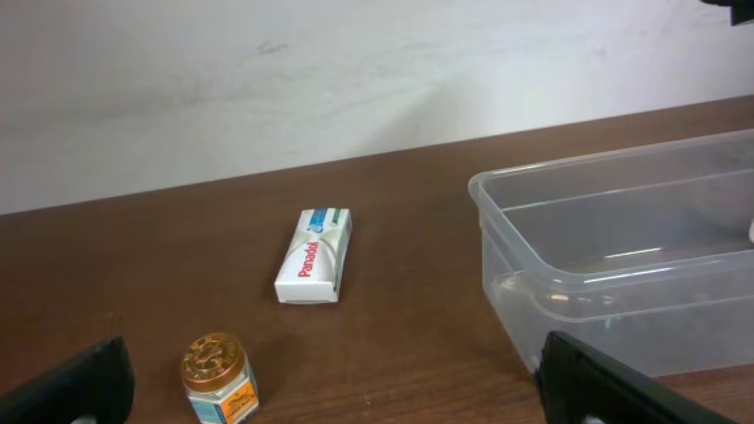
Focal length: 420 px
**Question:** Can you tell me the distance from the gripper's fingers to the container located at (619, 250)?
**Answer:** Approximately 345 mm.

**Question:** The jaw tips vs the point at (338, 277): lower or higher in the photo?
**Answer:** Lower.

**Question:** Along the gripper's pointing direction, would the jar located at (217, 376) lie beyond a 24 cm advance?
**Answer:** no

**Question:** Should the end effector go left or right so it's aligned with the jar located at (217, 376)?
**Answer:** Left.

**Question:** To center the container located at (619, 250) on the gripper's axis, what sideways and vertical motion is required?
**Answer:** 234 mm right, 113 mm down.

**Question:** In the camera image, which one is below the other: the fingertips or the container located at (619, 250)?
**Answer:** The fingertips.

